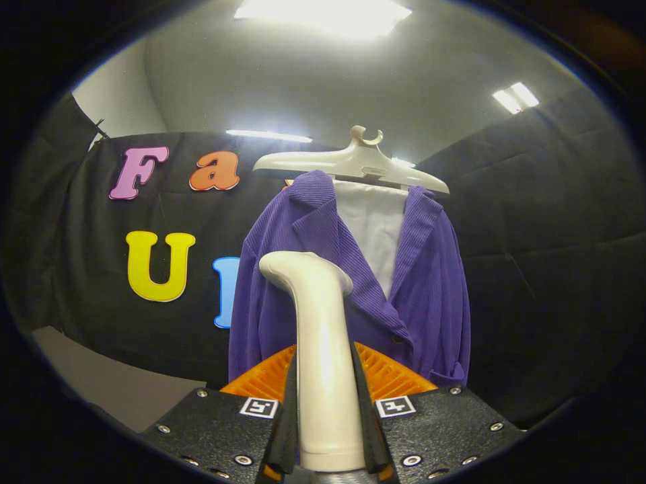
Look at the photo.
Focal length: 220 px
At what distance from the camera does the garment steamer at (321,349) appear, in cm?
10.7
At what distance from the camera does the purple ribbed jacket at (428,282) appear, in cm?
31.2
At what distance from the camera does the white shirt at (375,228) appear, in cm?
33.5
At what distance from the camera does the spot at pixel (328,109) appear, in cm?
219.7
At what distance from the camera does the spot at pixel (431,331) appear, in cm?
28.2
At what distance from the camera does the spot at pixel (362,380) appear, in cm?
8.5
